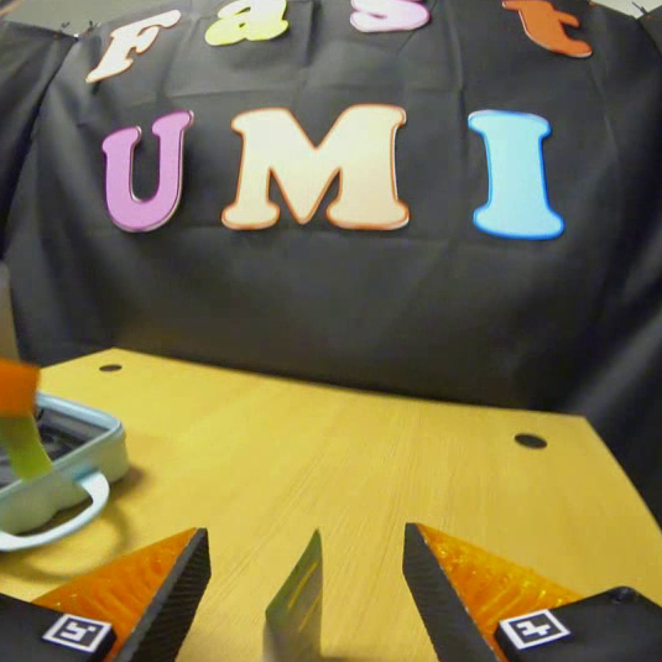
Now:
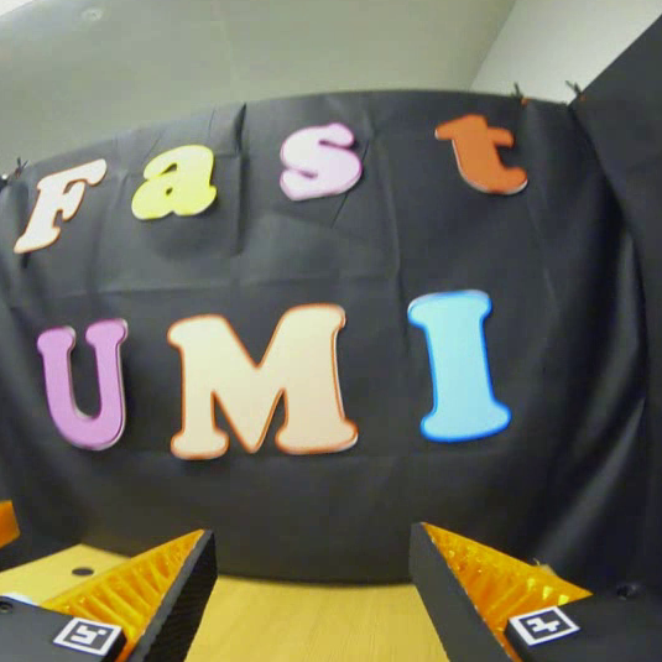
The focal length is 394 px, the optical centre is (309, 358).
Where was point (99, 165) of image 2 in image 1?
[173, 14]
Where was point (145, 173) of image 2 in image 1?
[219, 15]
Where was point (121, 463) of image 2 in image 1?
[170, 242]
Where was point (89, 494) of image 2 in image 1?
[132, 284]
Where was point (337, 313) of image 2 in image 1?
[398, 112]
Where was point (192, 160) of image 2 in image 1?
[265, 4]
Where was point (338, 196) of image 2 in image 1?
[405, 32]
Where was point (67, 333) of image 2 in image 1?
[133, 131]
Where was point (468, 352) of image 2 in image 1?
[525, 161]
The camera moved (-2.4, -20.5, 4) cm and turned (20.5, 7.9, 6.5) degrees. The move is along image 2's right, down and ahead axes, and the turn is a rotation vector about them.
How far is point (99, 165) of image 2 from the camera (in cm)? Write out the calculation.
In image 1: (173, 14)
Lens distortion: too large to triangulate
Estimated depth ≈ 89.7 cm
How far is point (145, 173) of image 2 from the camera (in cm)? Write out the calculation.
In image 1: (219, 15)
Lens distortion: too large to triangulate
Estimated depth ≈ 87.2 cm
